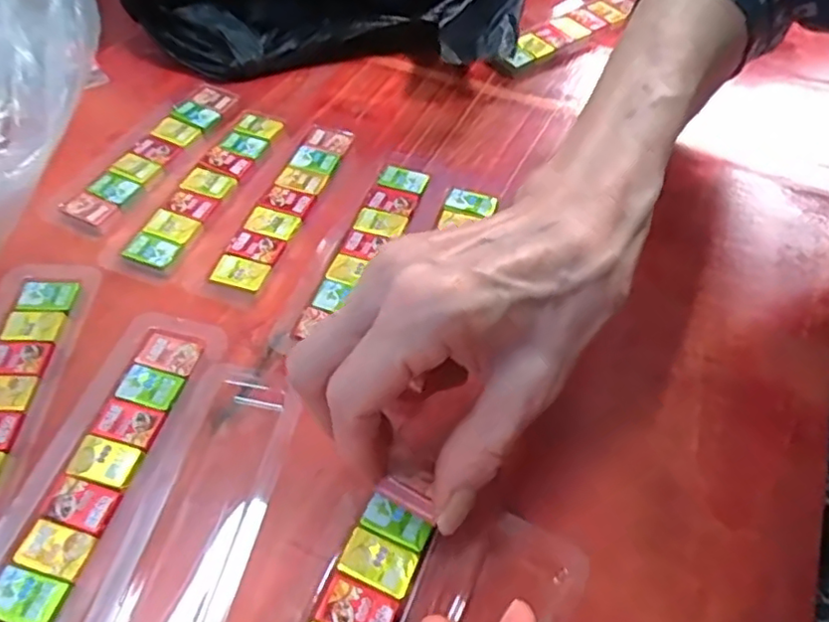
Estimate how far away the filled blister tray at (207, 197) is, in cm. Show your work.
Edges: (268, 116), (139, 265)
Actual span ≈ 10.6 cm
Span in the image = √((268 - 139)² + (265 - 116)²) = 197 px
Focal length ≈ 620 px
Distance from the camera = focal length · actual span / span in the image = 620 · 10.6 / 197 = 33.4 cm
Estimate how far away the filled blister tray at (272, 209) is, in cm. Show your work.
Edges: (336, 129), (232, 288)
Actual span ≈ 10.0 cm
Span in the image = √((336 - 232)² + (288 - 129)²) = 190 px
Distance from the camera = focal length · actual span / span in the image = 620 · 10.0 / 190 = 32.6 cm
